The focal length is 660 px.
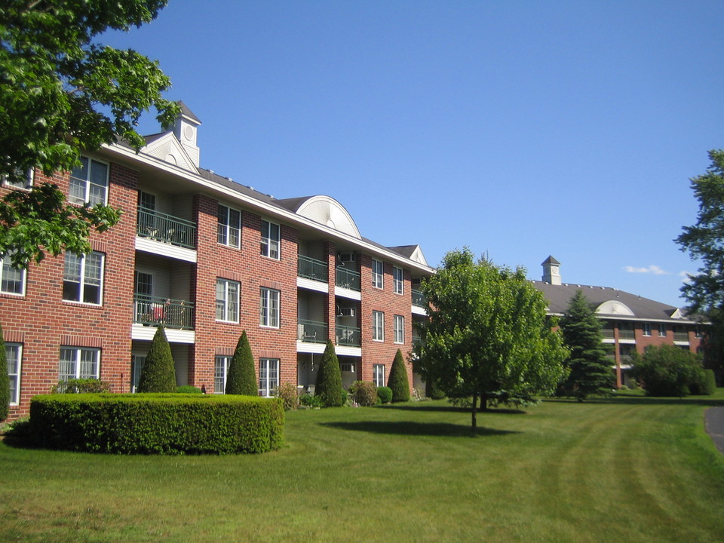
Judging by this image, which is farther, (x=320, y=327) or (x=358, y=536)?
(x=320, y=327)

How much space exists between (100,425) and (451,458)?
749 cm

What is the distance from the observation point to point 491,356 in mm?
18703

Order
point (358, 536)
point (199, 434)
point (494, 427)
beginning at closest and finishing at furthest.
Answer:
1. point (358, 536)
2. point (199, 434)
3. point (494, 427)

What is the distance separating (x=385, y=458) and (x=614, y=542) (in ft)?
20.9

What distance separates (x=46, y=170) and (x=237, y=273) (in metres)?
16.8

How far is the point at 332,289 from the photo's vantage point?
3150 centimetres

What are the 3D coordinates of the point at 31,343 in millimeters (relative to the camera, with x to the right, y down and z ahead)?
(-8589, 1871, 17156)

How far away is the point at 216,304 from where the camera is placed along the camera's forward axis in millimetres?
24141

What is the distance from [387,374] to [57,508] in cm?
2875

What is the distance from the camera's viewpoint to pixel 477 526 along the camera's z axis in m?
8.94

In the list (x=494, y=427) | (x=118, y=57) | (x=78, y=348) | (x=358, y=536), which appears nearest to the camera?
(x=358, y=536)

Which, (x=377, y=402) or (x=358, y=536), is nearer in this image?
(x=358, y=536)

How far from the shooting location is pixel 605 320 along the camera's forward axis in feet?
208

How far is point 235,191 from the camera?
956 inches

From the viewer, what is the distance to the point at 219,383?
2406cm

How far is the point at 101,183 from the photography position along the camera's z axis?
64.1 feet

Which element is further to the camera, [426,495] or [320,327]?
[320,327]

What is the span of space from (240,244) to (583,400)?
2645 cm

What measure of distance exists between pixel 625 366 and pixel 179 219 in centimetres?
5309

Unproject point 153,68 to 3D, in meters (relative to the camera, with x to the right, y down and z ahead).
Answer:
(-3.12, -3.04, 9.88)

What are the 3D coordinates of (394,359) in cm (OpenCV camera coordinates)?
(178, 488, 3669)

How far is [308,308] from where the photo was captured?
31.7 metres
